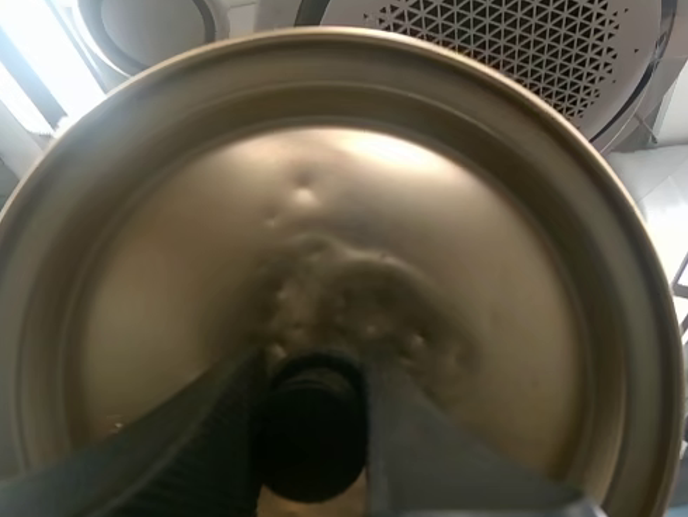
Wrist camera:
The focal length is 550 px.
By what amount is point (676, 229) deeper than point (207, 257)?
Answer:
1.62 m
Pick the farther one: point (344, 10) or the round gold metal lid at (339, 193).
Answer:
point (344, 10)
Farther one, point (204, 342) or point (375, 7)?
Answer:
point (375, 7)
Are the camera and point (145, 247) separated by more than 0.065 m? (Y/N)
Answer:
Y
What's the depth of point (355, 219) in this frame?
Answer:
0.14 m
